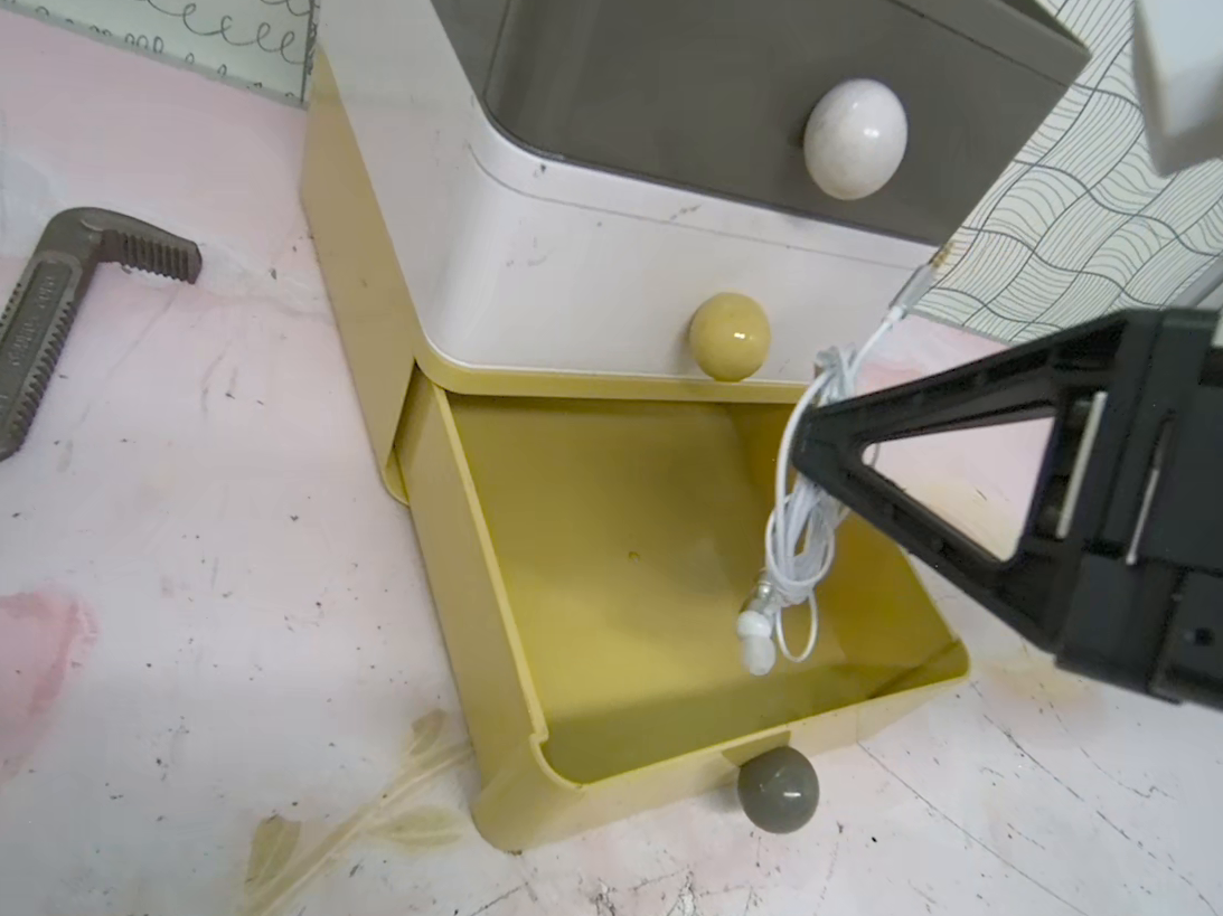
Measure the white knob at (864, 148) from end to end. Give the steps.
True size ≈ 2.8 cm
Endpoints: (819, 103), (892, 176)
Size in the image = √((892 − 819)² + (176 − 103)²) = 103 px
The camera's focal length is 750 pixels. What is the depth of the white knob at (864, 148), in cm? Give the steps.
Depth = focal length × true size ÷ size in the image = 750 × 2.8 ÷ 103 = 20.4 cm
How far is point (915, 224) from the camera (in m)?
0.279
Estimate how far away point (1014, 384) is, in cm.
16.0
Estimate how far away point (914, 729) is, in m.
0.362
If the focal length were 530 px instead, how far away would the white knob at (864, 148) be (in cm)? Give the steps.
Depth = focal length × true size ÷ size in the image = 530 × 2.8 ÷ 103 = 14.4 cm
